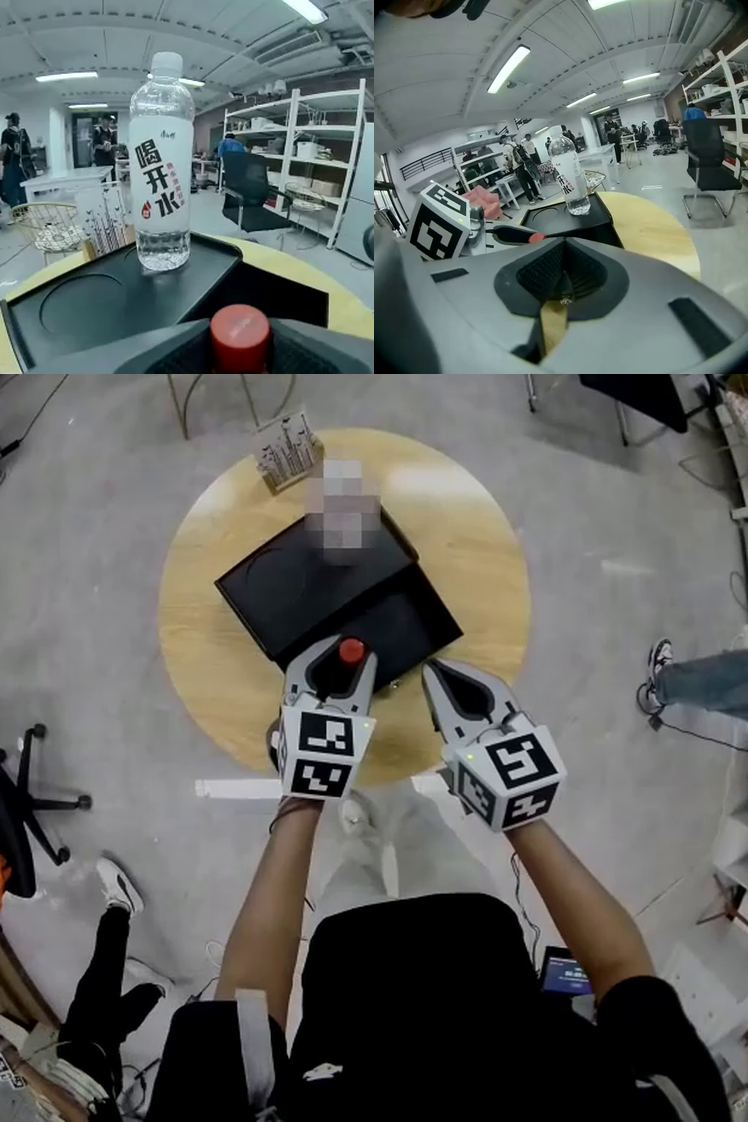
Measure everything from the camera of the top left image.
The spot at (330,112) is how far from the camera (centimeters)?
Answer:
228 cm.
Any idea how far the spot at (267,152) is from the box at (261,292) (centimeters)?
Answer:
316 cm.
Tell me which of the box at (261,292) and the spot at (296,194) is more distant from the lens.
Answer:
The spot at (296,194).
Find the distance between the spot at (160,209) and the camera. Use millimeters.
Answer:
175 mm.
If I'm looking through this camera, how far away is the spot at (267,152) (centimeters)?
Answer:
297 cm.
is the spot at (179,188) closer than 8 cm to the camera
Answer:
No.
